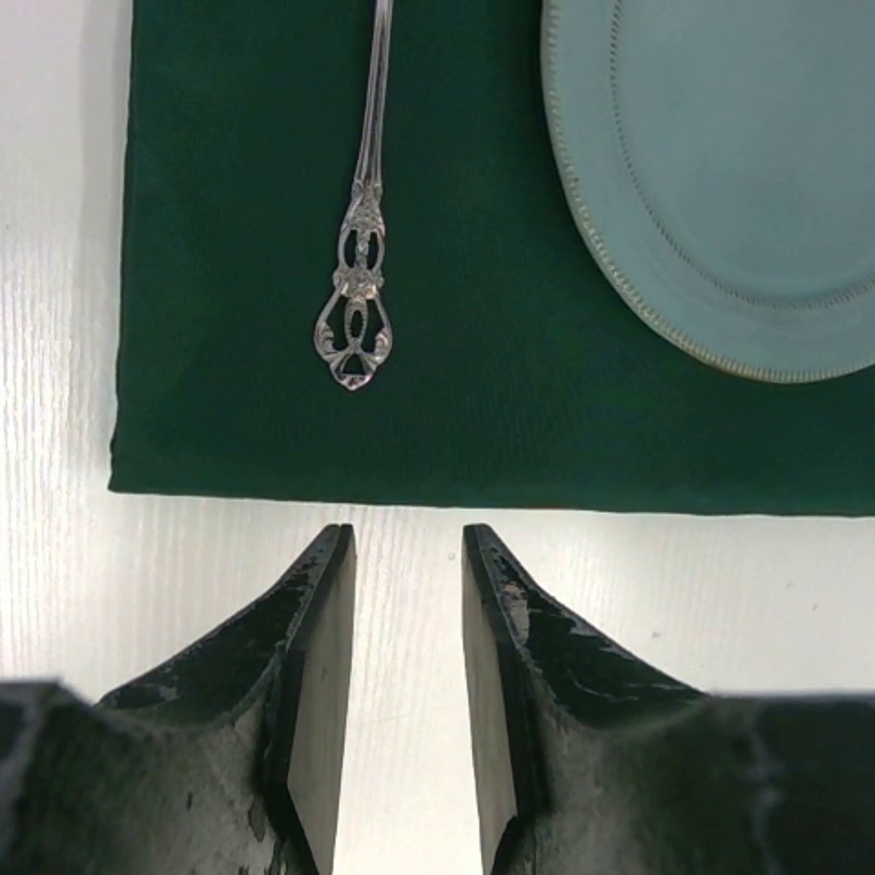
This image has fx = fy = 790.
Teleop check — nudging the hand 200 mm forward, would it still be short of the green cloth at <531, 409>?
Nope
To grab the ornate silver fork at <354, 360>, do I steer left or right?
left
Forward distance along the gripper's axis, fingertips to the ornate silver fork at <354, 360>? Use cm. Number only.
10.1
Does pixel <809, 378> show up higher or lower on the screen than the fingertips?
Higher
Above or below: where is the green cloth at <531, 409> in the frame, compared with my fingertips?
Above
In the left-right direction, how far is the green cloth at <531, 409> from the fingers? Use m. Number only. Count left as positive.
-0.043
